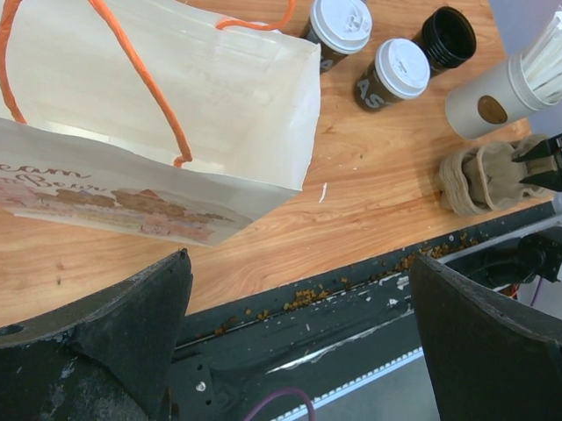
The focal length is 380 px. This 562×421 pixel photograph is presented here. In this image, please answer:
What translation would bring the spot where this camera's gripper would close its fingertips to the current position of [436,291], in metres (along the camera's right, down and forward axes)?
(0.041, 0.007, -0.033)

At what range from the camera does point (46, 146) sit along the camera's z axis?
212mm

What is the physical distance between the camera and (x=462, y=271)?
2.039 feet

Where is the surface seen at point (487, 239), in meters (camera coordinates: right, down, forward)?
(0.382, 0.053, 0.676)

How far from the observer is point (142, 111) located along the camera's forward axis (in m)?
0.387

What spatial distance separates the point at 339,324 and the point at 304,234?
0.442 feet

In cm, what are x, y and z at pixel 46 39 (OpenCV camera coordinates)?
(-17.5, -12.8, 29.3)

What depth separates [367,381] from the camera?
0.518m

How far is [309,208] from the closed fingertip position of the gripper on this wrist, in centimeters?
39.4

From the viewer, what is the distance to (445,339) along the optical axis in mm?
108

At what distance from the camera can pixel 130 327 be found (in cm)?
9.7

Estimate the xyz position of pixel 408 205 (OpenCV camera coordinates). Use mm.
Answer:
(210, -8, 611)

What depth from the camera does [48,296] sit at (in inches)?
15.91

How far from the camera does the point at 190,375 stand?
0.434m

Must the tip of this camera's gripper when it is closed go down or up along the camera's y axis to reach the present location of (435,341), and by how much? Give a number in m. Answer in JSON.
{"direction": "down", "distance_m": 0.022}

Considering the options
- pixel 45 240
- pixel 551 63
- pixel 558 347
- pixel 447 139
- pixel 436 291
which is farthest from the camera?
pixel 447 139

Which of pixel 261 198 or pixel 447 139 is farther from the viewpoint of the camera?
pixel 447 139

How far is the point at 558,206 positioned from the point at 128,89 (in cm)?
87.6

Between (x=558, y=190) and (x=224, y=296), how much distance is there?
49.2 centimetres

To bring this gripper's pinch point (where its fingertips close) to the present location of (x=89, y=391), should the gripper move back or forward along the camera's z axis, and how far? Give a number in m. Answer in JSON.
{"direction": "back", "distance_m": 0.070}

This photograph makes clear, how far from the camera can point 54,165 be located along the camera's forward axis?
0.243 meters

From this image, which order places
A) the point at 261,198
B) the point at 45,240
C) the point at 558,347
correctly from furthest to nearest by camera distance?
the point at 45,240
the point at 261,198
the point at 558,347

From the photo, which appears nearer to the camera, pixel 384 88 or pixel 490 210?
pixel 384 88

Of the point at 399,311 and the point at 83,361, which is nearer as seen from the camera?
the point at 83,361

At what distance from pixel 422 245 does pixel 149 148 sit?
0.440 meters

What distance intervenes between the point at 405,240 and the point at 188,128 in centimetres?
37.8

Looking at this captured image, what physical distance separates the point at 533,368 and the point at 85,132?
47.9 centimetres
